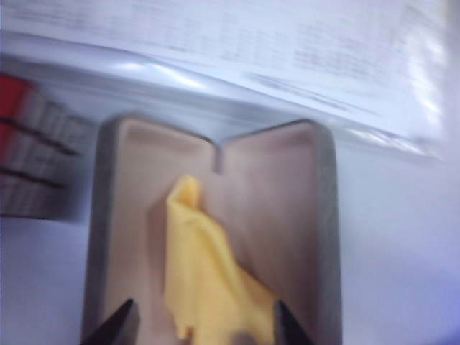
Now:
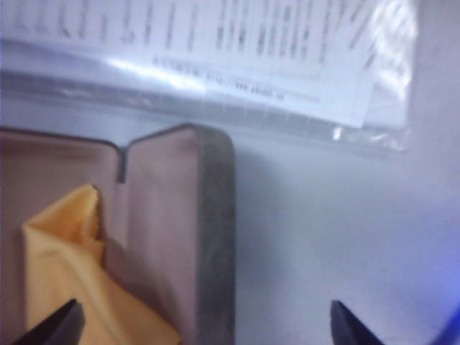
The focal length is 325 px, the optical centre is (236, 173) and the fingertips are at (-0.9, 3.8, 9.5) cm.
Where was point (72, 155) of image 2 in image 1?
[178, 148]
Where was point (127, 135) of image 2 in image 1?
[218, 135]
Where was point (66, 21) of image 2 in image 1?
[172, 39]
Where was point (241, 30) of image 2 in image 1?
[313, 54]
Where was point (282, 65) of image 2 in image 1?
[346, 83]
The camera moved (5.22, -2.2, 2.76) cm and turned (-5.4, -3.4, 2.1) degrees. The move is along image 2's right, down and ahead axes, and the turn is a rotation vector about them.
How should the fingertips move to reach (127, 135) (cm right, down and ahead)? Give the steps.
In image 1: (218, 135)
Lens distortion: small
Without the rotation = (218, 135) rotated by (5.4, 3.4, -2.1) degrees = (235, 104)
Shift in x = 235 − 127 = 108 px
Pixels from centre = 235 − 236 = -1 px
Depth = (focal length × move right − pixels from centre × move ahead) / shift = (325 × 5.22 − (-1) × 2.76) / 108 = (1696.5 − (-2.76)) / 108 = 1699.26 / 108 = 15.7 cm
Right of the camera = (x − centre x) × depth / focal length = (127 − 236) × 15.7 / 325 = -5.3 cm
Down from the camera = (y − centre y) × depth / focal length = (135 − 173) × 15.7 / 325 = -1.8 cm
From the fingertips = (right, down, depth) − fingertips = (-5.3, -1.8, 15.7) − (-0.9, 3.8, 9.5) = (-4.4, -5.6, 6.2) cm
If I closed now, would that point be between the fingertips? no
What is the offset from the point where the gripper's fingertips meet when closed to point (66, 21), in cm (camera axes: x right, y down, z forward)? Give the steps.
In image 1: (172, 39)
Lens distortion: small
Without the rotation = (172, 39) rotated by (5.4, 3.4, -2.1) degrees = (184, 5)
Shift in x = 184 − 66 = 118 px
Pixels from centre = 184 − 236 = -52 px
Depth = (focal length × move right − pixels from centre × move ahead) / shift = (325 × 5.22 − (-52) × 2.76) / 118 = (1696.5 − (-143.52)) / 118 = 1840.02 / 118 = 15.6 cm
Right of the camera = (x − centre x) × depth / focal length = (66 − 236) × 15.6 / 325 = -8.2 cm
Down from the camera = (y − centre y) × depth / focal length = (21 − 173) × 15.6 / 325 = -7.3 cm
From the fingertips = (right, down, depth) − fingertips = (-8.2, -7.3, 15.6) − (-0.9, 3.8, 9.5) = (-7.3, -11.1, 6.1) cm
If I closed now, would that point be between the fingertips? no
